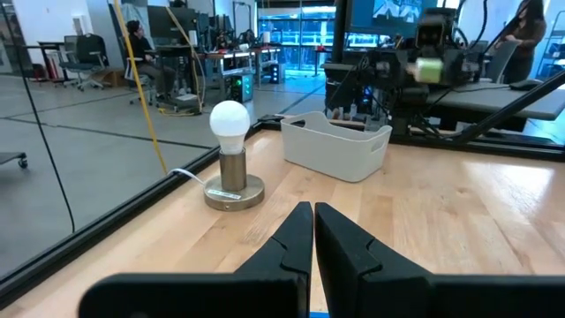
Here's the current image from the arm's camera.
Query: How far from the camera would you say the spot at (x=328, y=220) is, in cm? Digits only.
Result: 8.8
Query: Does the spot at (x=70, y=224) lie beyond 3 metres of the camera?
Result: No.
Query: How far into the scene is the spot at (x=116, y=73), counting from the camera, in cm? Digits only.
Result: 510.6
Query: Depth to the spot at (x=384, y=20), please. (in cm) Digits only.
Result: 107.0
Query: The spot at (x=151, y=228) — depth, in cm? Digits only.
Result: 39.0
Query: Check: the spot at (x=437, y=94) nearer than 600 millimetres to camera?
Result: No.
